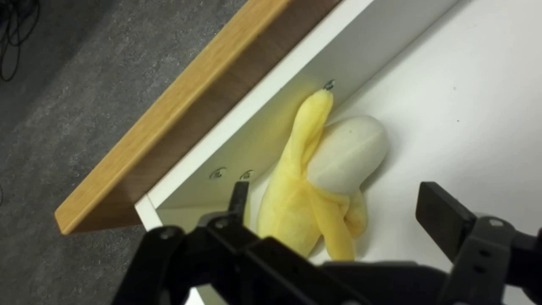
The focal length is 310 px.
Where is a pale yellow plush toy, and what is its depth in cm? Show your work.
Location: (292, 203)
Opposite edges: (279, 158), (360, 191)
Span in pixels = √((360 - 279)² + (191 - 158)²) = 87 px
Actual span ≈ 6.0 cm
Distance = focal length · actual span / span in pixels = 310 · 6.0 / 87 = 21.4 cm
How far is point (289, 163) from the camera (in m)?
0.199
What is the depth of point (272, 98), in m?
0.174
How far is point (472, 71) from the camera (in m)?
0.218
